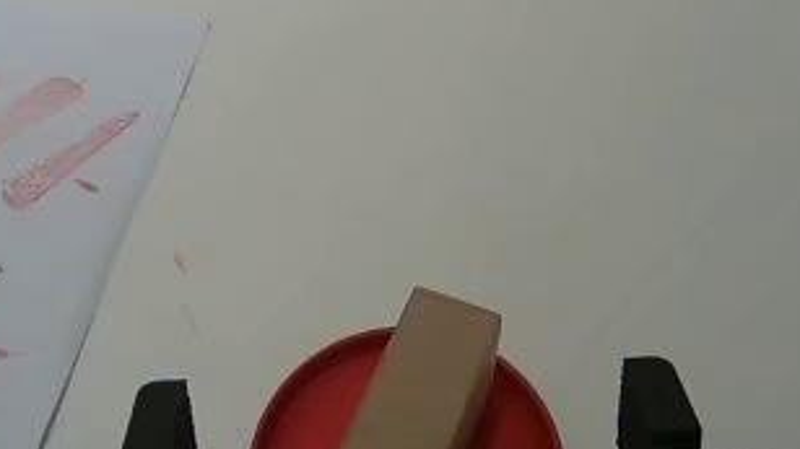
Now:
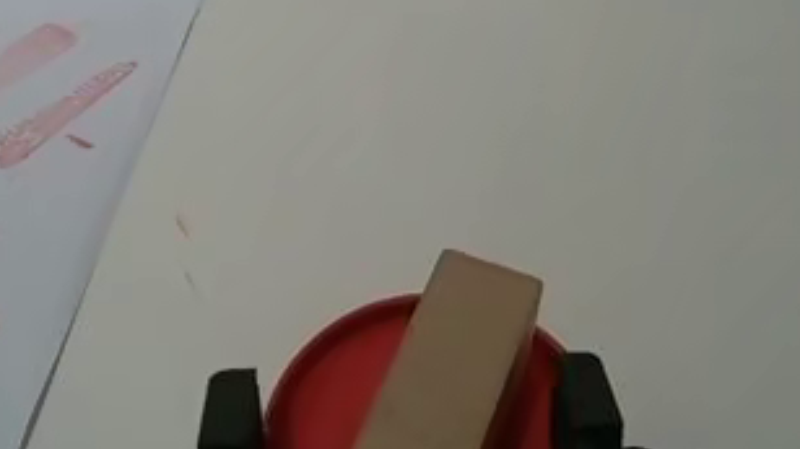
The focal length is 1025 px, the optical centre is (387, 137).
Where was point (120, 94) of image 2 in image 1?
[124, 142]
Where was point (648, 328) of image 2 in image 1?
[603, 359]
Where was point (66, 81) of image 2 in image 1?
[74, 129]
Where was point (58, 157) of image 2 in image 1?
[66, 199]
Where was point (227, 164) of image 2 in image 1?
[221, 207]
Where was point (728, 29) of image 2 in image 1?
[682, 85]
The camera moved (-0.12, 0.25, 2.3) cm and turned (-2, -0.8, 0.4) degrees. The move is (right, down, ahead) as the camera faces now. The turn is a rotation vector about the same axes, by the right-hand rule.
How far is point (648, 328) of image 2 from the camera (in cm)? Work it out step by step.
Same point in image 1: (603, 359)
Lens distortion: small
Without the rotation = (603, 359) rotated by (2, 0.8, -0.4) degrees = (618, 321)
Disparity in x = 618 - 648 = -30 px
Pixels from centre = 618 - 387 = 231 px
Depth = (focal length · move right - pixels from centre · move ahead) / disparity = (1025 · (-0.12) - 231 · 2.3) / (-30) = (-123 - 531.3) / (-30) = -654.3 / (-30) = 21.8 cm
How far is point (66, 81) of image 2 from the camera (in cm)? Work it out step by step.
Same point in image 1: (74, 129)
Lens distortion: small
Without the rotation = (74, 129) rotated by (2, 0.8, -0.4) degrees = (89, 95)
Disparity in x = 89 - 66 = 23 px
Pixels from centre = 89 - 387 = -298 px
Depth = (focal length · move right - pixels from centre · move ahead) / disparity = (1025 · (-0.12) - (-298) · 2.3) / 23 = (-123 - (-685.4)) / 23 = 562.4 / 23 = 24.5 cm
